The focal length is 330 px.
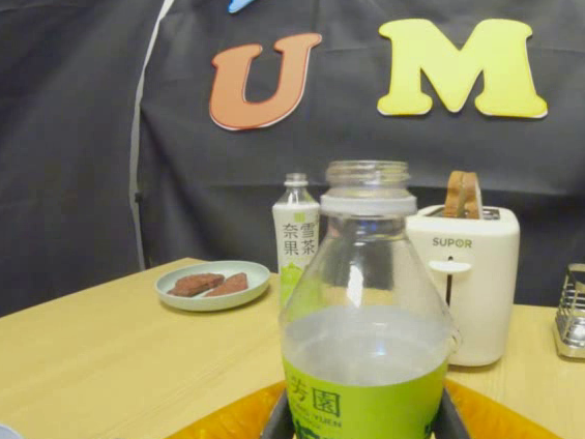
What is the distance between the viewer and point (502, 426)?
0.077m

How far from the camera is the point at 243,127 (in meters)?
0.777

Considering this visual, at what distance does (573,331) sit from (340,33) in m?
0.787

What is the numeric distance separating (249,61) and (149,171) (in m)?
0.464

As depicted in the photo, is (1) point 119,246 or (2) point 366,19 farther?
(1) point 119,246

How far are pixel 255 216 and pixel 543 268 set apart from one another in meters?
0.611

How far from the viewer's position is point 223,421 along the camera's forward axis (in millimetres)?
102

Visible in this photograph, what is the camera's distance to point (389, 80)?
1.966 ft

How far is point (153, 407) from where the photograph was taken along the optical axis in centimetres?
25.2

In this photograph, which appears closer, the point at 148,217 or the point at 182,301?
the point at 182,301

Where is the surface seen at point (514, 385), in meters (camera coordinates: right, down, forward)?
(0.210, 0.187, 0.233)

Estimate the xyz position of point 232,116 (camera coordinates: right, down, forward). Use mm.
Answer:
(-161, -295, 794)

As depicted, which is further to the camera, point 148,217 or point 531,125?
point 148,217

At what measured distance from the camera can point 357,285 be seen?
10.1 cm

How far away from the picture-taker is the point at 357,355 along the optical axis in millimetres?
92

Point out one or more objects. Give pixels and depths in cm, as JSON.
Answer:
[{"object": "bottle", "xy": [364, 361], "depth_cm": 9.1}, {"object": "white toaster", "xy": [473, 289], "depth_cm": 27.2}, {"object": "orange mat", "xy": [515, 434], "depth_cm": 6.9}, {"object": "light wood table", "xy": [111, 372], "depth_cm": 31.4}, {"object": "pale green plate", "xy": [213, 285], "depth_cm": 59.2}]

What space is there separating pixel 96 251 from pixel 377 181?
1.020 meters

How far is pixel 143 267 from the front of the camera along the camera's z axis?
100.9cm
